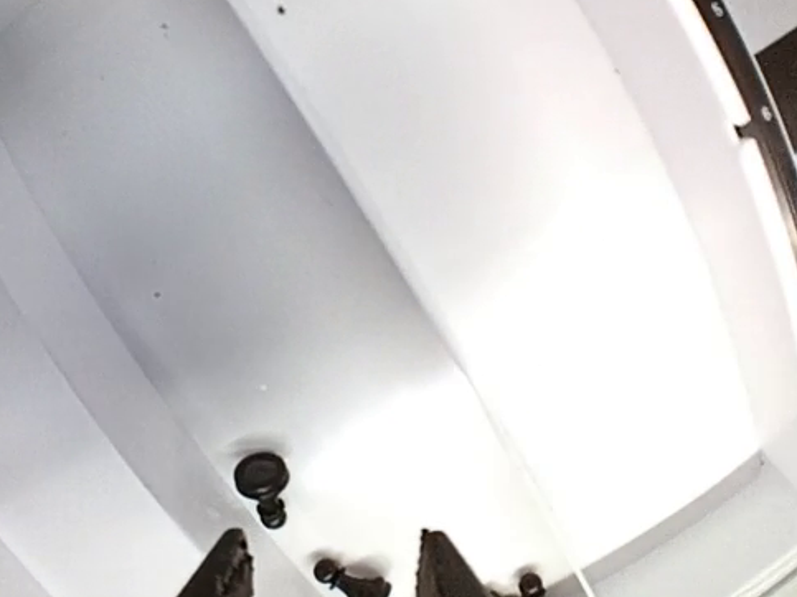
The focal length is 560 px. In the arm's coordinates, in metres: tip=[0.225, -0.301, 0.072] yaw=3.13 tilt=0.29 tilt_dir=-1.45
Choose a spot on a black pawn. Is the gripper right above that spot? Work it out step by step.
Black pawn: pixel (368, 594)
Spot straight below the gripper: (344, 426)
Offset right in the picture ≈ 0.009 m
Offset up in the picture ≈ -0.060 m
Picture right, in the arm's axes = (cos(yaw), sin(yaw)) = (cos(3.13), sin(3.13)) = (-1.000, 0.012)
Picture up, in the arm's axes = (-sin(yaw), cos(yaw)) = (-0.012, -1.000)
Move = offset right × picture right + offset up × picture up = 0.009 × (-1.000, 0.012) + (-0.060) × (-0.012, -1.000) = (-0.008, 0.060) m
New position = tip + move = (0.225, -0.301) + (-0.008, 0.060) = (0.217, -0.241) m
Distance to move = √((-0.008)² + 0.060²) = 0.061 m
Lined up (within 0.02 m)? 0.061 ≥ 0.02, so no
